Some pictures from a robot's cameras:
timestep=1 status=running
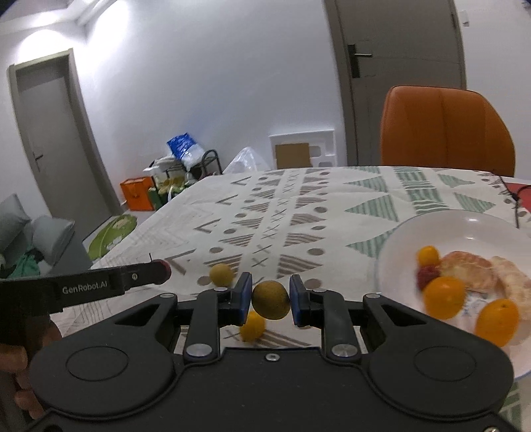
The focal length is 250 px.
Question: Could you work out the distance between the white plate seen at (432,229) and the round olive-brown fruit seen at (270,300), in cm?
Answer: The straight-line distance between the white plate seen at (432,229) and the round olive-brown fruit seen at (270,300) is 21.0 cm.

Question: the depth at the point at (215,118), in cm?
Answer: The range from the camera to the point at (215,118) is 176.5 cm.

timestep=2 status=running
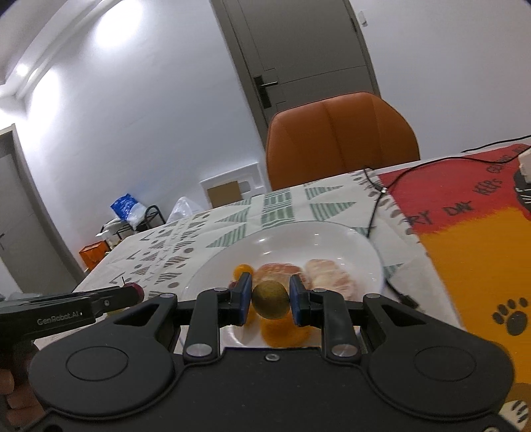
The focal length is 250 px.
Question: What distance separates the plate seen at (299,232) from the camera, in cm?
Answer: The range from the camera to the plate seen at (299,232) is 29.9 cm.

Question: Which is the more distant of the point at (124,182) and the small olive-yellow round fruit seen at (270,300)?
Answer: Comparing the small olive-yellow round fruit seen at (270,300) and the point at (124,182), the more distant object is the point at (124,182).

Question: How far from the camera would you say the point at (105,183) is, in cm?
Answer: The distance between the lens and the point at (105,183) is 186.5 cm.

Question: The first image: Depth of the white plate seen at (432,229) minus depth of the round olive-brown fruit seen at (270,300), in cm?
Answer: Relative to the round olive-brown fruit seen at (270,300), the white plate seen at (432,229) is further back by 11.4 cm.

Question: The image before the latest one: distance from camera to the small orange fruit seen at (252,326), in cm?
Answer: Measured from the camera, the small orange fruit seen at (252,326) is 19.8 cm away.

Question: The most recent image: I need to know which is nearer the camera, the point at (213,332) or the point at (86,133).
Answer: Of the two, the point at (213,332) and the point at (86,133), the one nearest the camera is the point at (213,332).

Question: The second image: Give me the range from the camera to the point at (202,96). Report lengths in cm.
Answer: The range from the camera to the point at (202,96) is 152.5 cm.

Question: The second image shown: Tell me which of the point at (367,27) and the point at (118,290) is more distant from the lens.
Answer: Between the point at (118,290) and the point at (367,27), the one that lies farther from the camera is the point at (367,27).

